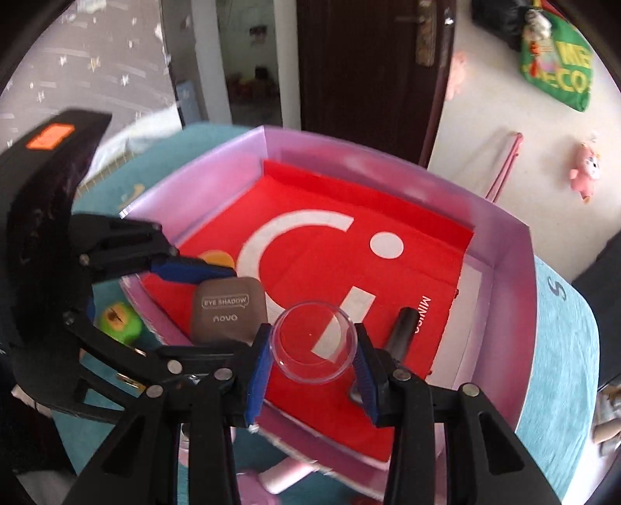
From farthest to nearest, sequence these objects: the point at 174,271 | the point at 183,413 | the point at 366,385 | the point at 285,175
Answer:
the point at 285,175 > the point at 174,271 > the point at 366,385 > the point at 183,413

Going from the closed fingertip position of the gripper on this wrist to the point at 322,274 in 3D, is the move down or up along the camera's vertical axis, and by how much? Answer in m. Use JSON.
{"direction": "up", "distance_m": 0.032}

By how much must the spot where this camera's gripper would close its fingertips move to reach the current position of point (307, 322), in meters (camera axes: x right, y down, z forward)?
(-0.004, 0.002, 0.041)

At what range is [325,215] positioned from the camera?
24.2 cm

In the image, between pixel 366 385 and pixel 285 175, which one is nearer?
pixel 366 385

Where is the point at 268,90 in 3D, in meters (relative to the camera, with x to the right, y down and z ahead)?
(-0.719, -2.999, 3.103)

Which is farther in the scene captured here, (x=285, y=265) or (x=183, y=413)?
(x=285, y=265)

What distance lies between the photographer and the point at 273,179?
280 mm

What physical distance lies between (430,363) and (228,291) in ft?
0.494

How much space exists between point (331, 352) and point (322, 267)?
77 millimetres

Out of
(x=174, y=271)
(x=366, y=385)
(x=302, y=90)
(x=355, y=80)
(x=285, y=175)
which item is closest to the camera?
(x=366, y=385)

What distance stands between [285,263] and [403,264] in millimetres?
105

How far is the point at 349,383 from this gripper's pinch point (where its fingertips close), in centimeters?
5.1

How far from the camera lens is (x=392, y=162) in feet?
0.643

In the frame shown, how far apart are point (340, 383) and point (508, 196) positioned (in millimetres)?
1199

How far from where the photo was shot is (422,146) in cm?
70.7

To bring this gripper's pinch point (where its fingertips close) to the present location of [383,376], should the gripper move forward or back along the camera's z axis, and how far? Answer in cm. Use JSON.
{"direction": "back", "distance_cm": 5.3}

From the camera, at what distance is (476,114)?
672mm

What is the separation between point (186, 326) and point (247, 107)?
3.969 metres

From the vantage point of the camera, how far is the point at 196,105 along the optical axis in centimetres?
165.3

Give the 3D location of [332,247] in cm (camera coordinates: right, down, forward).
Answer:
(1.9, -2.1, 21.8)

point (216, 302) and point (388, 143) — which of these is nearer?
point (216, 302)

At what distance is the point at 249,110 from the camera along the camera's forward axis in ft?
9.549

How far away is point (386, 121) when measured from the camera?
764 millimetres

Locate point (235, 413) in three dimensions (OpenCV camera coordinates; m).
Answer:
(-0.024, 0.046, 0.063)

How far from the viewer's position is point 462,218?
0.188 meters

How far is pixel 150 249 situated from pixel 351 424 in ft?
0.560
